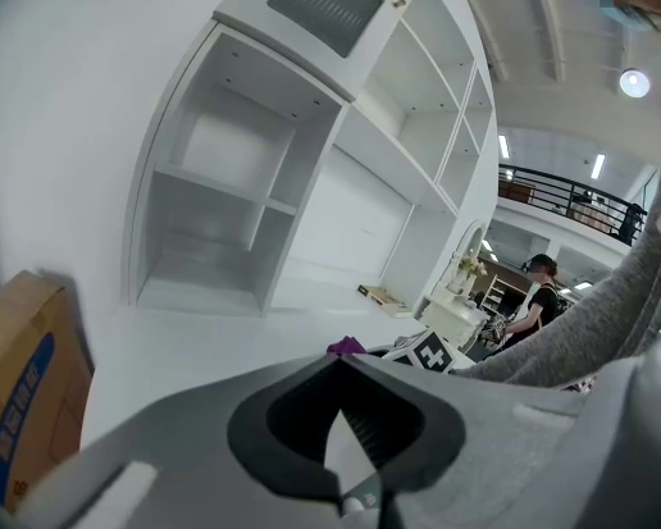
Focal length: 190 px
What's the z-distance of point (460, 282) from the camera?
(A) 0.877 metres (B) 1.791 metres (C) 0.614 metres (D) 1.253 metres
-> (B) 1.791 metres
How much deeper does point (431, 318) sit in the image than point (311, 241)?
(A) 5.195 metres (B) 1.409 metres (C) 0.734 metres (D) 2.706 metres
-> (C) 0.734 metres
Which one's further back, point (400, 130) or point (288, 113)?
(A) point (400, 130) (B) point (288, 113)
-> (A) point (400, 130)
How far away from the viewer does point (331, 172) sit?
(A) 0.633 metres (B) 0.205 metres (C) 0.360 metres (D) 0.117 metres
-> (A) 0.633 metres
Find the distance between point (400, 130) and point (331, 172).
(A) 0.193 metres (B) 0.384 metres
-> (B) 0.384 metres
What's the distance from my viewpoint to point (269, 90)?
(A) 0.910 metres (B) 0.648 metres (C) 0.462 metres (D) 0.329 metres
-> (D) 0.329 metres
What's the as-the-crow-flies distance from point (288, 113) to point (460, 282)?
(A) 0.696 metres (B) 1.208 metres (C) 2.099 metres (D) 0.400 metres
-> (C) 2.099 metres
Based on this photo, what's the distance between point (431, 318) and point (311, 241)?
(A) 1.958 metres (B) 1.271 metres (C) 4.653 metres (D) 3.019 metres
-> (B) 1.271 metres
